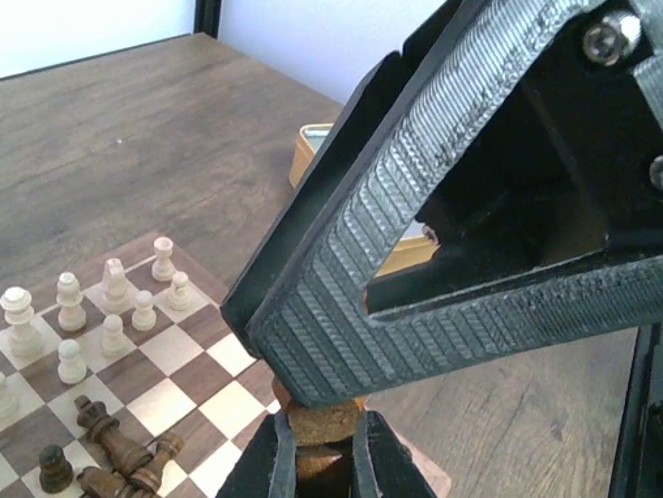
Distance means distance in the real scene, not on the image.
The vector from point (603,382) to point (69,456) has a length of 416mm.
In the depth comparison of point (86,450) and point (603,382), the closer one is point (86,450).
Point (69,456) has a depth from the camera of 266mm.
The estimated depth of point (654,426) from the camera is 400mm.
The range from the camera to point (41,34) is 615mm.
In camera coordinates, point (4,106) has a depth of 528mm.
